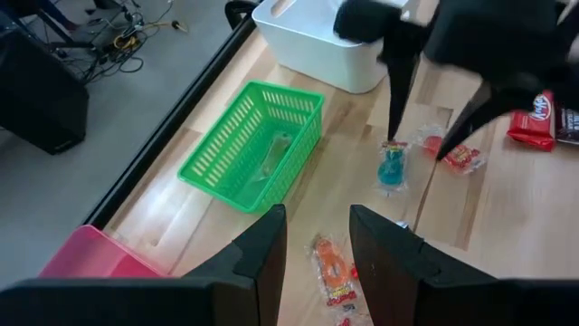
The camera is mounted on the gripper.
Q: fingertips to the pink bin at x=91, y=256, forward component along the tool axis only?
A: 17.4 centimeters along the approach axis.
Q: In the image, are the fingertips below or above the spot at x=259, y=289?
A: The fingertips appear above the spot at x=259, y=289 in the image.
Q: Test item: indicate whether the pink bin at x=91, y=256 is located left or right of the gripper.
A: That's left.
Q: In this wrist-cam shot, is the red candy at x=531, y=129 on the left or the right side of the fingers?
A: The answer is right.
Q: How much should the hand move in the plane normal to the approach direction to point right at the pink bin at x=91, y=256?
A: Move the gripper 23.5 centimeters left and 15.1 centimeters down.
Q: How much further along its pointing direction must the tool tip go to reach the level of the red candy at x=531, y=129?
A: Roughly 18.0 centimeters ahead of the tips.
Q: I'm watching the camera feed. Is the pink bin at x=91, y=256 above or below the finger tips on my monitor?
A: In the shot, the pink bin at x=91, y=256 is below the finger tips.
